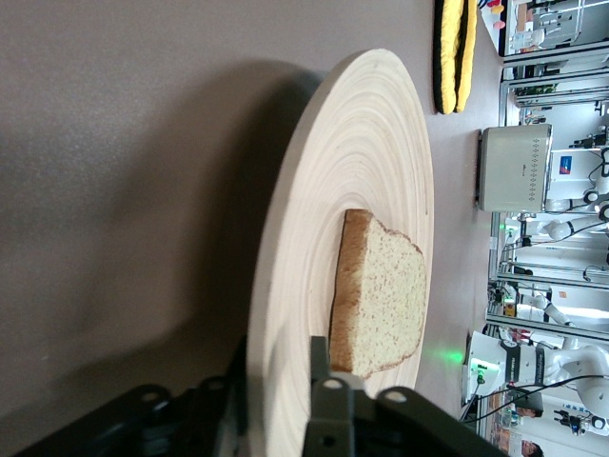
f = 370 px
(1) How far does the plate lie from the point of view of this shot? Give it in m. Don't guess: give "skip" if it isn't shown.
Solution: 0.248 m
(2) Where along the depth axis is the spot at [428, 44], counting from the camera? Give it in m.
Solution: 0.503 m
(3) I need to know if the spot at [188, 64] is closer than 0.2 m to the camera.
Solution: yes
